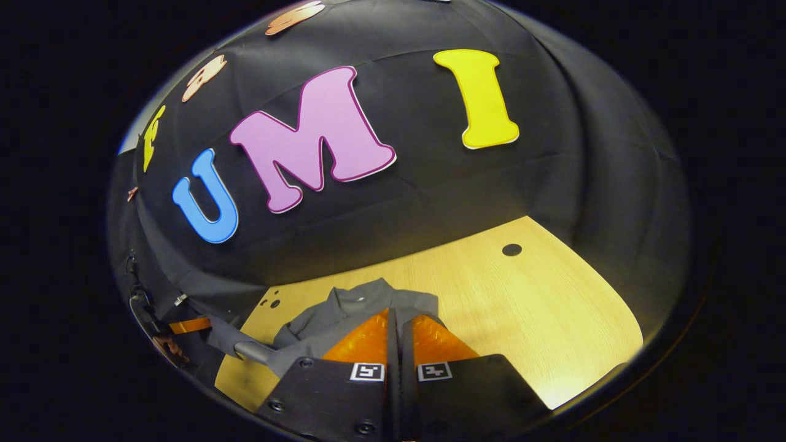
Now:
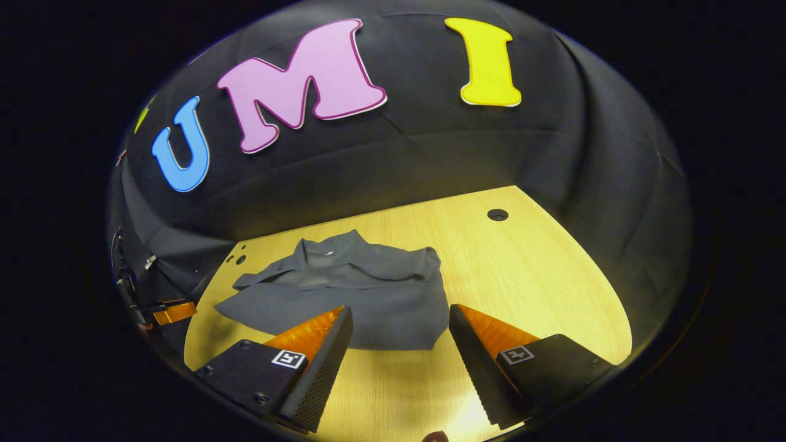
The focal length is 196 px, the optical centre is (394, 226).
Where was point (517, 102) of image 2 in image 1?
[515, 136]
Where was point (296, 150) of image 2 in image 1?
[320, 209]
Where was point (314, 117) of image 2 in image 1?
[333, 179]
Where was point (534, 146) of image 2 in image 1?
[538, 175]
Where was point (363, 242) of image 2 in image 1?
[390, 289]
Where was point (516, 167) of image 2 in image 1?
[527, 196]
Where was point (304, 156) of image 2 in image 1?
[329, 214]
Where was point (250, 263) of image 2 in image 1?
[285, 307]
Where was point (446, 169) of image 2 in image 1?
[459, 213]
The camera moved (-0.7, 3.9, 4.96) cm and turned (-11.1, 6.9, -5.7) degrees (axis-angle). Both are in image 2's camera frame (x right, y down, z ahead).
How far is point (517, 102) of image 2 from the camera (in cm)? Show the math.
Same point in image 1: (515, 136)
Lens distortion: too large to triangulate
Depth by eye ≈ 31.2 cm
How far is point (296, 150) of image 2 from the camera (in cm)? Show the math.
Same point in image 1: (320, 209)
Lens distortion: too large to triangulate
Depth by eye ≈ 38.0 cm
